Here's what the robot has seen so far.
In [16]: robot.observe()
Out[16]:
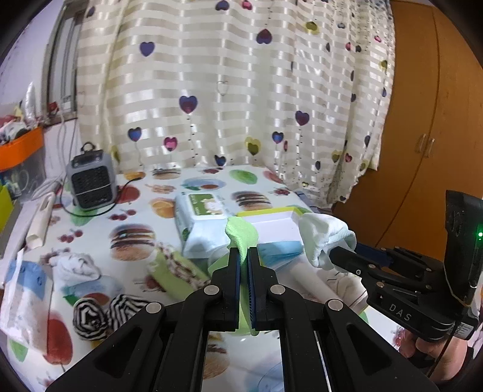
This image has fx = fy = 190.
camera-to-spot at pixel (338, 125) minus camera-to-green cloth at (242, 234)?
61.7 centimetres

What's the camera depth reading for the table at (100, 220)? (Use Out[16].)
32.5 centimetres

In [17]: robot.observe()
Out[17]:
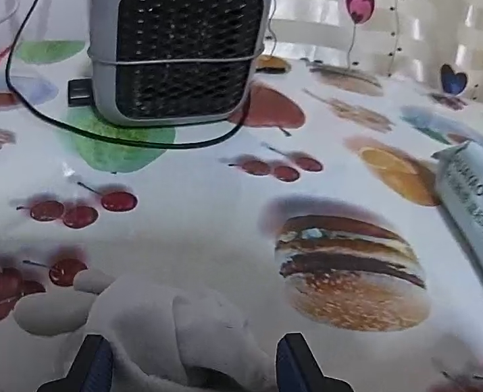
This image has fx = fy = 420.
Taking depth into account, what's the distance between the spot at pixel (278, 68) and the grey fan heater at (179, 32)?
19.8 centimetres

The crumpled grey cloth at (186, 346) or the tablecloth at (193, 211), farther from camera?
The tablecloth

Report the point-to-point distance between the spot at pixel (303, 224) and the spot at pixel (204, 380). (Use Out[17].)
13.7 centimetres

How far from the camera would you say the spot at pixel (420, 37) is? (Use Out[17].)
51.6 centimetres

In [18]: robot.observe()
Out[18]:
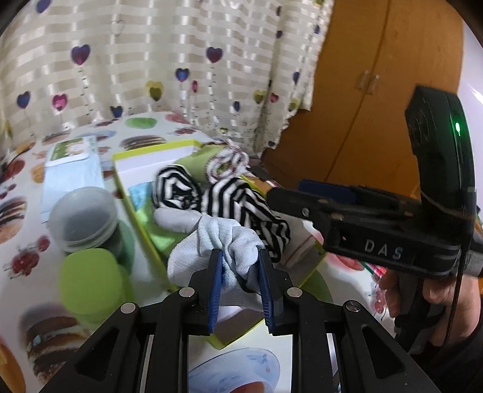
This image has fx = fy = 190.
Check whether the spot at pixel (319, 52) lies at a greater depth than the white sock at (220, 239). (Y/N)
Y

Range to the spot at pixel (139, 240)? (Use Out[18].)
18.5 centimetres

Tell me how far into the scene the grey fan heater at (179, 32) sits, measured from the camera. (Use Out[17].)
24.6 centimetres

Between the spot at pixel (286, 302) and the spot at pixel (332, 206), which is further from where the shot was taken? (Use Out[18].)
The spot at pixel (332, 206)

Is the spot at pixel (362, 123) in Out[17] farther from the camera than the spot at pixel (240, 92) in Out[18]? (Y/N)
N

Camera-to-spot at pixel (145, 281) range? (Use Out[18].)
15.3 centimetres

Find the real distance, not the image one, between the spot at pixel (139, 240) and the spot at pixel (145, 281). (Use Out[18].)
5.0 centimetres

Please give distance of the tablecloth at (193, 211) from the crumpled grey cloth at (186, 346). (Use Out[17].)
12.1 centimetres

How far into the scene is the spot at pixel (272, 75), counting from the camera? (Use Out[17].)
41.8 centimetres

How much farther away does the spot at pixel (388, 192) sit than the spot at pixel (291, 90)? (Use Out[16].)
14.9 centimetres

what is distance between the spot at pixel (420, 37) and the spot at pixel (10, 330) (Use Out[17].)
57.9 centimetres

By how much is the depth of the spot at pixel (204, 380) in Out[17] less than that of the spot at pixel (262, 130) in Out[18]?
81.6 centimetres

